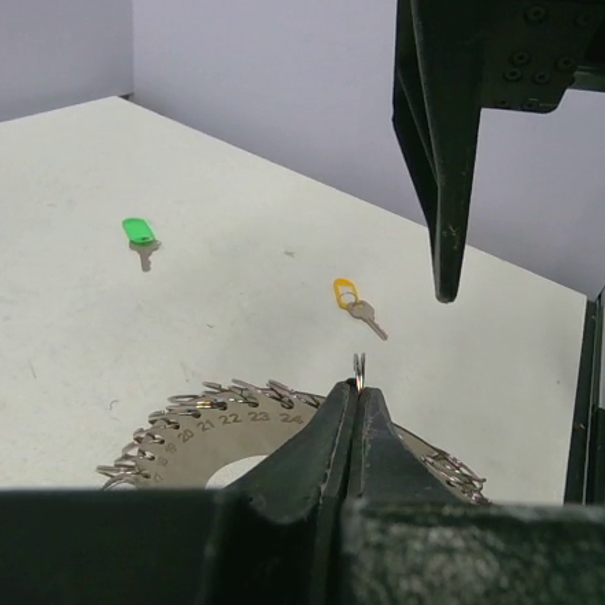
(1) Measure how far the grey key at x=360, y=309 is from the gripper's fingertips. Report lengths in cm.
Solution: 37.3 cm.
